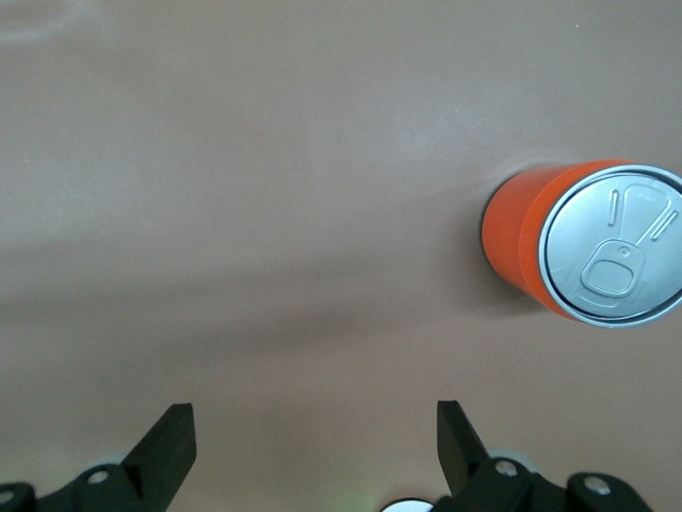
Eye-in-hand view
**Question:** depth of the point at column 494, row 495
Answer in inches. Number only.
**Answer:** 3.7

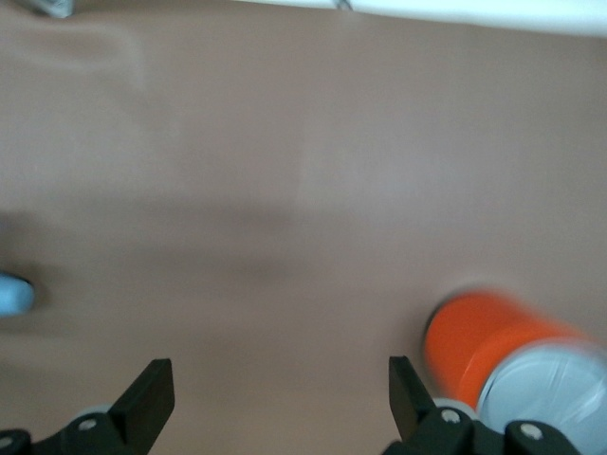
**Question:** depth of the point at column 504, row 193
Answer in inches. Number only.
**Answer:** 23.0

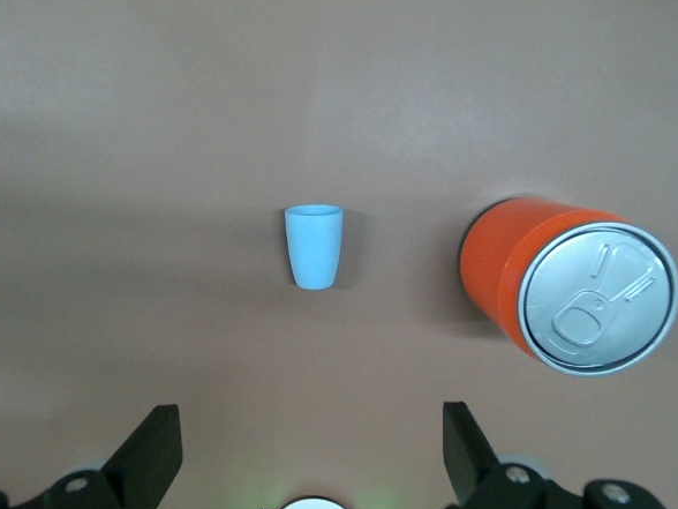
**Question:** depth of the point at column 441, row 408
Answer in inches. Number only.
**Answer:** 27.7

